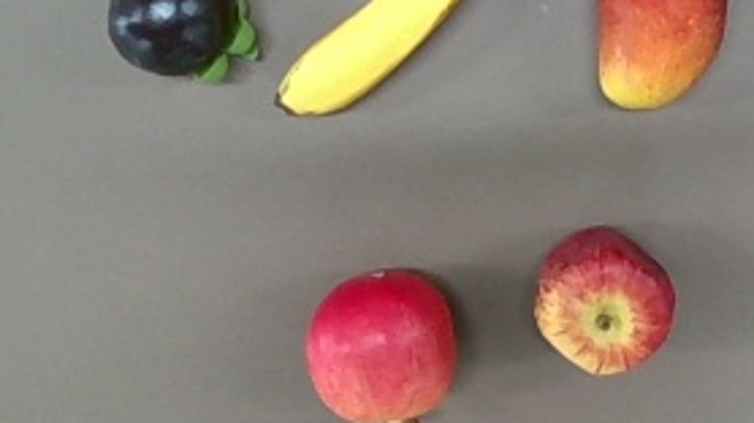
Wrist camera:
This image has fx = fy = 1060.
How far apart, point to point, are the apple at x=606, y=296 and the banana at x=383, y=33?
0.166 m
How wide must the gripper open to fit around the apple at x=606, y=296?
0.070 m
